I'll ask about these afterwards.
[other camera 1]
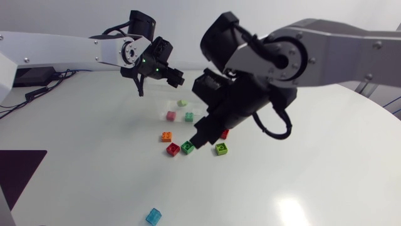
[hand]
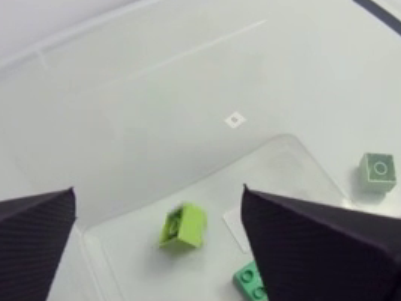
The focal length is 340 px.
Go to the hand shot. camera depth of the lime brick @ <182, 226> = 24.7 cm
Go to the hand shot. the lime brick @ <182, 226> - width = 3.5 cm
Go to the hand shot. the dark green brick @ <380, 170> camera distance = 26.0 cm
